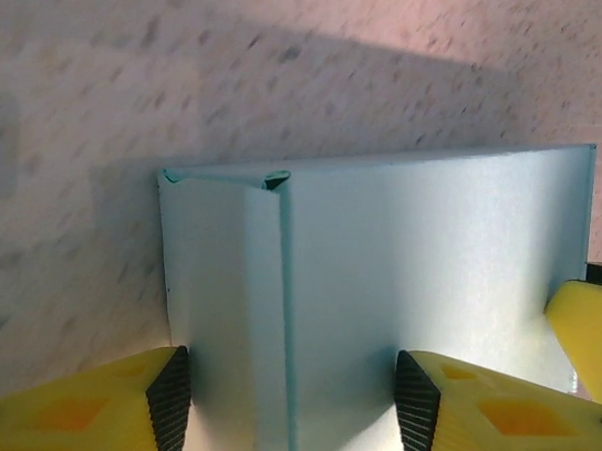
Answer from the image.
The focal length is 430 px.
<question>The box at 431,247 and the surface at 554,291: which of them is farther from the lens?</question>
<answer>The surface at 554,291</answer>
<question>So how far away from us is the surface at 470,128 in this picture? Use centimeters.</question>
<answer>Approximately 18.0 cm</answer>
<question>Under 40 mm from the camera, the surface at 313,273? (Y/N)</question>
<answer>N</answer>
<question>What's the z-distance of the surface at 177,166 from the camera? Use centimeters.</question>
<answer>Approximately 9.9 cm</answer>
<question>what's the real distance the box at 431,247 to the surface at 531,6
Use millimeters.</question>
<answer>Approximately 167 mm</answer>
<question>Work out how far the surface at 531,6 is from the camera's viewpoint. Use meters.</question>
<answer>Approximately 0.202 m</answer>
